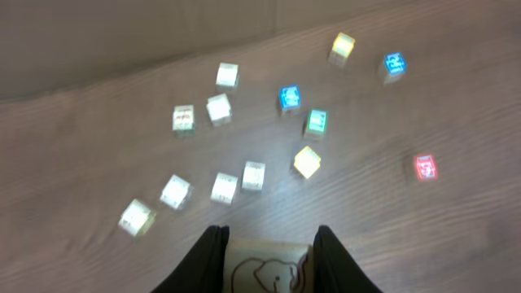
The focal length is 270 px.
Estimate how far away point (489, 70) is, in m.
0.471
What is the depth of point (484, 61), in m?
0.476
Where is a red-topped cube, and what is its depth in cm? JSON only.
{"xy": [426, 166], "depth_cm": 38.6}
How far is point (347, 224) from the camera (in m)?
0.391
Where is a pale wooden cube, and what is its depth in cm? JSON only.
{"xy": [176, 194], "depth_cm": 37.1}
